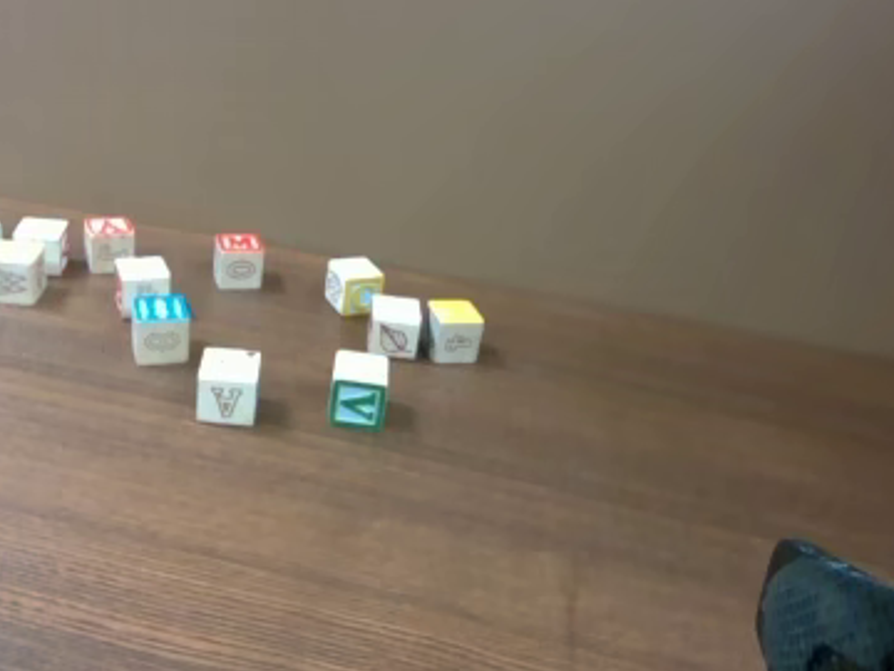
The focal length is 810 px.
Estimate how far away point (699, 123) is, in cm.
57.3
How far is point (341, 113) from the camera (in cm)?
60.4
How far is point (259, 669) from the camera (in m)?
0.300
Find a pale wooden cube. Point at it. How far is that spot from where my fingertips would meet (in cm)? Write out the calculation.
Where the fingertips would meet: pixel (370, 577), depth: about 9.5 cm
Pale wooden cube: pixel (13, 259), depth: about 50.5 cm
Ahead = object depth - fingertip depth = 50.5 - 9.5 = 41.0 cm
Right of the fingertips: about -22.5 cm
Down from the fingertips: about -4.8 cm
Total distance = sqrt(ahead^2 + right^2 + down^2) = sqrt(41.0^2 + (-22.5)^2 + (-4.8)^2) = 47.0 cm
